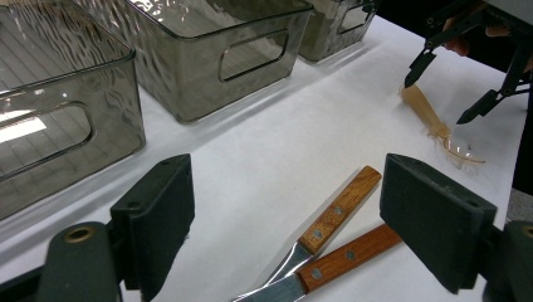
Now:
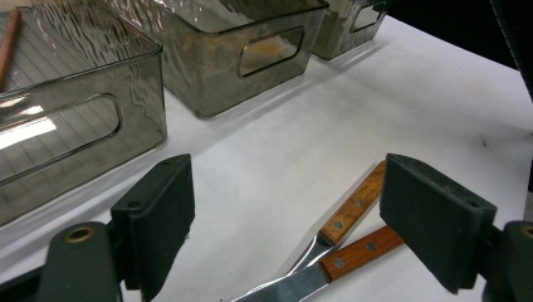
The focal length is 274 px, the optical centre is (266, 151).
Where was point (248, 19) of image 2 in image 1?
[235, 19]
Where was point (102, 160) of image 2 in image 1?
[75, 168]
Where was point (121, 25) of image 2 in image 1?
[94, 29]
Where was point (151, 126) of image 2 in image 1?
[129, 131]
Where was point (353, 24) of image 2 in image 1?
[341, 25]
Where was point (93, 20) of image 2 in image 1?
[68, 22]
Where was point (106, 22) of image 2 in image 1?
[80, 24]
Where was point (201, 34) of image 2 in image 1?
[179, 38]
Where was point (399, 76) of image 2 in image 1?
[387, 78]
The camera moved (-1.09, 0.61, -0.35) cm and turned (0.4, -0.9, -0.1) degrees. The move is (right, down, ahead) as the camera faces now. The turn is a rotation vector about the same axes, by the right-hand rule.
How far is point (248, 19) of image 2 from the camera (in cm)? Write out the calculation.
In image 1: (235, 19)
Lens distortion: small
Corrected for the turn = (235, 19) rotated by (-0.4, 0.9, 0.1) degrees = (240, 22)
Parallax in x = 240 - 248 = -8 px, too small to triangulate
Depth: about 34.2 cm
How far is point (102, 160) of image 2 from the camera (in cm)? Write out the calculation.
In image 1: (75, 168)
Lens distortion: small
Corrected for the turn = (75, 168) rotated by (-0.4, 0.9, 0.1) degrees = (81, 169)
Parallax in x = 81 - 102 = -21 px
Pixels from centre = 81 - 266 = -185 px
Depth = (focal length * move right - pixels from centre * move ahead) / parallax = (274 * (-1.09) - (-185) * (-0.35)) / (-21) = (-298.66 - 64.75) / (-21) = -363.41 / (-21) = 17.3 cm
